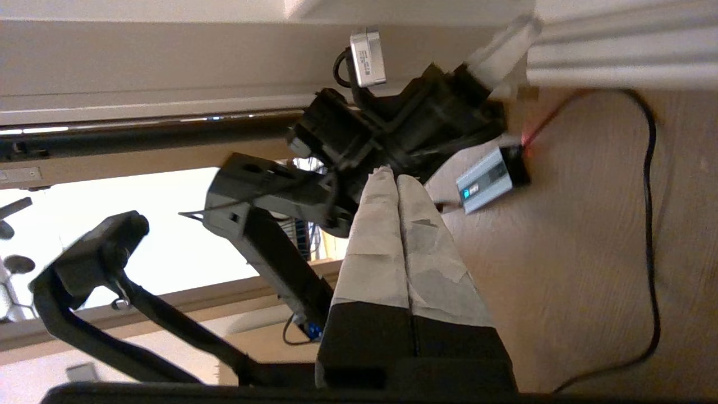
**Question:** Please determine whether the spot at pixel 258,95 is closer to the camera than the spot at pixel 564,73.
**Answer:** yes

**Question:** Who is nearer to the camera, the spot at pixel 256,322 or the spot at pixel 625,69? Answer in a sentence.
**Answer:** Between the spot at pixel 256,322 and the spot at pixel 625,69, the one more in the foreground is the spot at pixel 625,69.

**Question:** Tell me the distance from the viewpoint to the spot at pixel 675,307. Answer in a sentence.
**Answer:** Along the camera's viewing axis, the spot at pixel 675,307 is 0.576 meters out.

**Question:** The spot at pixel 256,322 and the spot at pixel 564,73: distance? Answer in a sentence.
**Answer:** The distance from the spot at pixel 256,322 to the spot at pixel 564,73 is 1.276 meters.

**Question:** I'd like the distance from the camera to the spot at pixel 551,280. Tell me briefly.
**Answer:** The depth of the spot at pixel 551,280 is 0.810 meters.

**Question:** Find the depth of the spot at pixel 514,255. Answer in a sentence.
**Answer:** The camera sees the spot at pixel 514,255 at a depth of 0.915 meters.

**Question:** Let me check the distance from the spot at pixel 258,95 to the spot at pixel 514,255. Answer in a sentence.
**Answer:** A straight line from the spot at pixel 258,95 to the spot at pixel 514,255 would be 0.723 meters long.

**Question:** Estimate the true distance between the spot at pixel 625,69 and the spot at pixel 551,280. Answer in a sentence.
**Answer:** The distance of the spot at pixel 625,69 from the spot at pixel 551,280 is about 0.469 meters.

